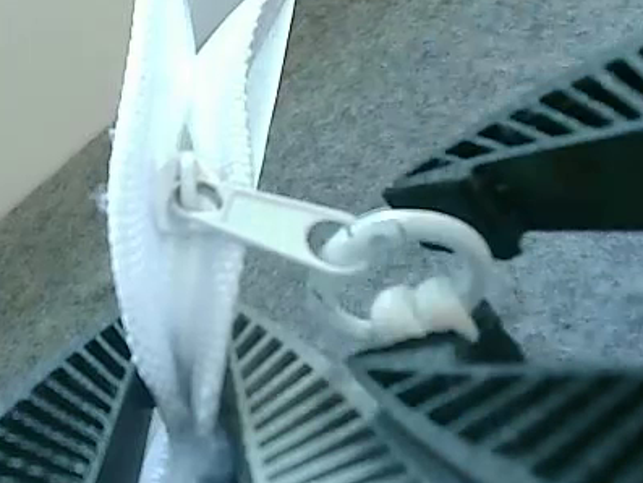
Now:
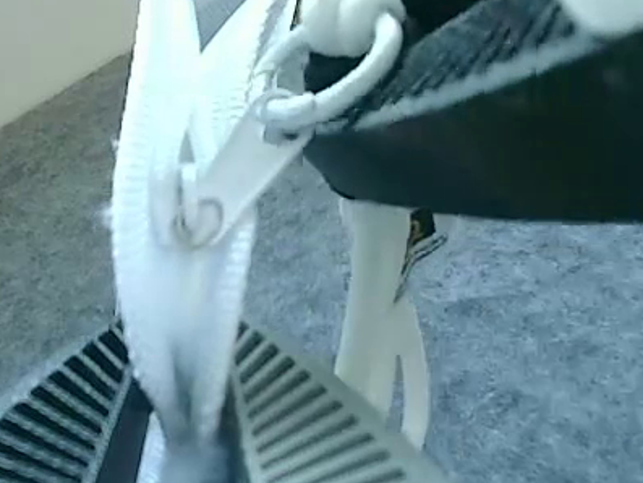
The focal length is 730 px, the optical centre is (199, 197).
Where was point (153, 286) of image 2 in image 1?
moved
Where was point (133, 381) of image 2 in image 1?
moved
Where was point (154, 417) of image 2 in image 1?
moved
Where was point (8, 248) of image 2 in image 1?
out of view
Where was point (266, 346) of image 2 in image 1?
on the gripper
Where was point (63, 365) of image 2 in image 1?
on the gripper
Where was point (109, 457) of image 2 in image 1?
on the gripper
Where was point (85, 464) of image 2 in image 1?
on the gripper
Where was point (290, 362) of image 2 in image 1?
on the gripper
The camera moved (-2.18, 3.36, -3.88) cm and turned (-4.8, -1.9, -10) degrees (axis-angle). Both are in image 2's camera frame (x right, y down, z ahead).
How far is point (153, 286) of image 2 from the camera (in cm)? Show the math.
Match in image 1: it moved, so can't triangulate
Depth by eye ≈ 11.7 cm
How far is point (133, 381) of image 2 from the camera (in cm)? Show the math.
Match in image 1: it moved, so can't triangulate
Depth by eye ≈ 11.5 cm
